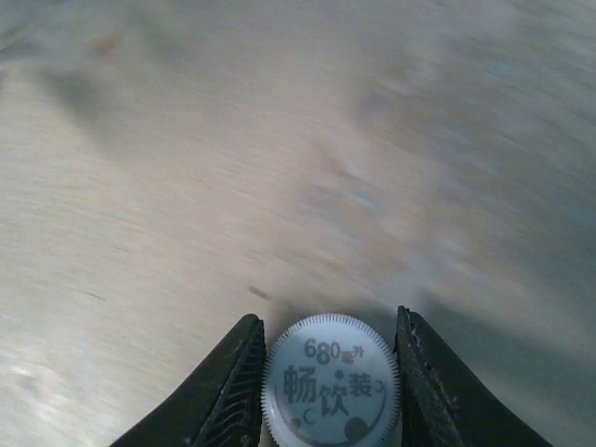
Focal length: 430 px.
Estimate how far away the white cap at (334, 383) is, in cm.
8.6
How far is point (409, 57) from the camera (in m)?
0.128
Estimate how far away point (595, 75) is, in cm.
12.5
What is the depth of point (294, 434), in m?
0.083
